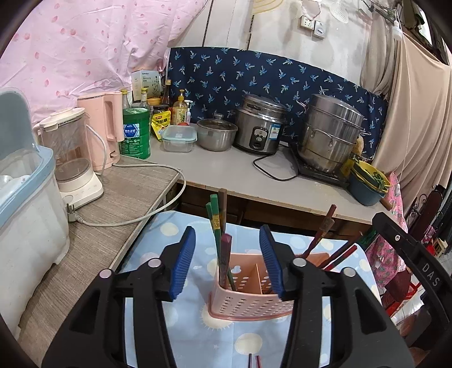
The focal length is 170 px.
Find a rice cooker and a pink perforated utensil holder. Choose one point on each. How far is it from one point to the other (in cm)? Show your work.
Rice cooker: at (261, 118), depth ≈ 70.5 cm
Pink perforated utensil holder: at (247, 303), depth ≈ 19.9 cm
Gap in the image plane ≈ 46.5 cm
Depth gap = 70.5 - 19.9 = 50.6 cm
Total distance = sqrt(gap in the image plane^2 + depth gap^2) = sqrt(46.5^2 + 50.6^2) = 68.7 cm
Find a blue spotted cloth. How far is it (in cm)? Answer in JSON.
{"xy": [186, 312], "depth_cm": 25.1}
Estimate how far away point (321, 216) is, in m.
0.67
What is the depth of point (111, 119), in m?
0.40
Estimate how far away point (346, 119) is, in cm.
54.0
